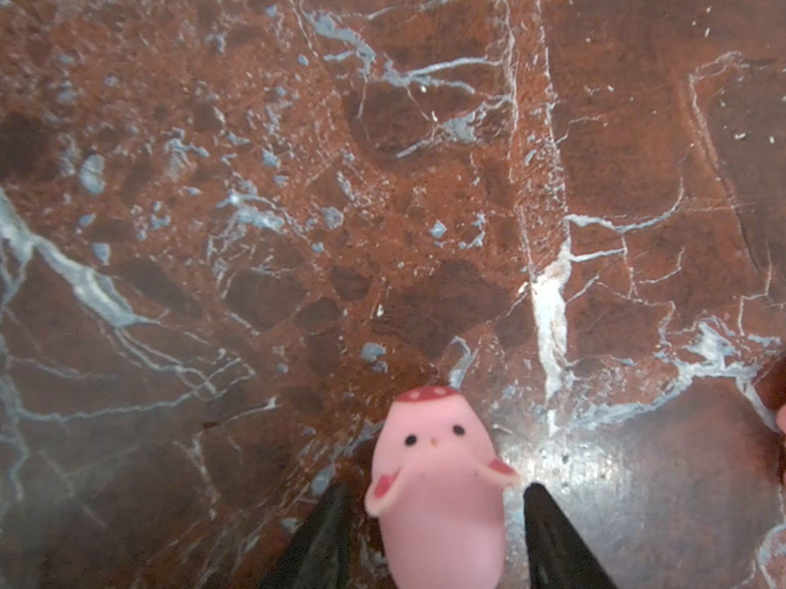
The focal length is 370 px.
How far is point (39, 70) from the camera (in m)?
0.09
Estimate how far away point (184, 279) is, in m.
0.10
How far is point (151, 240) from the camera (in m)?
0.10
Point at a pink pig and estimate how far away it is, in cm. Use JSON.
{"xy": [440, 476], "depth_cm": 8.0}
